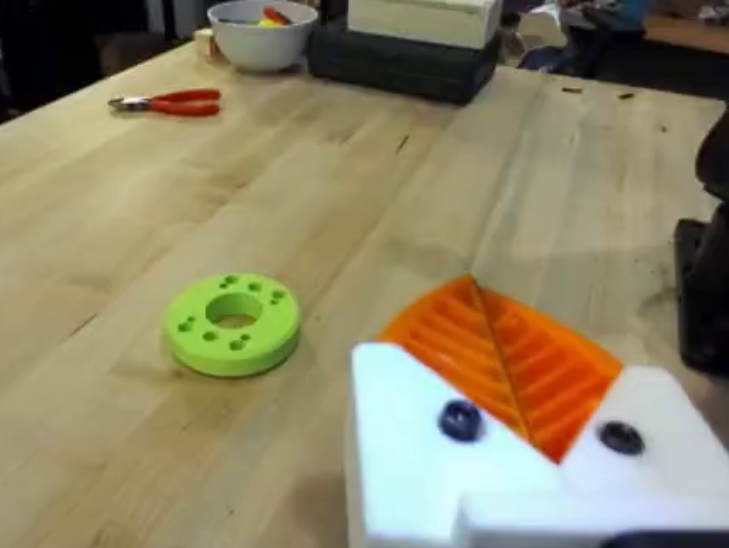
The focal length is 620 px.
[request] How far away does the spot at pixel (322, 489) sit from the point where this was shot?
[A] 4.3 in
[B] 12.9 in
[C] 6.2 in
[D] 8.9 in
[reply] B
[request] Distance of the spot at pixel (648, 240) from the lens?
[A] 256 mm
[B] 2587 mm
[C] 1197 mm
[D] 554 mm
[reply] D
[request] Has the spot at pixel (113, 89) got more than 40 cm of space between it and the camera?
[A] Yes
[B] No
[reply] A
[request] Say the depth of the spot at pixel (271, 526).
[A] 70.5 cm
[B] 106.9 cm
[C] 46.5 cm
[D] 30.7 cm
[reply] D
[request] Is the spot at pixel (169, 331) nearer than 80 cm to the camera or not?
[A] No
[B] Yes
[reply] B
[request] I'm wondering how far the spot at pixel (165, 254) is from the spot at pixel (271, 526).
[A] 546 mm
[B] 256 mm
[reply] B
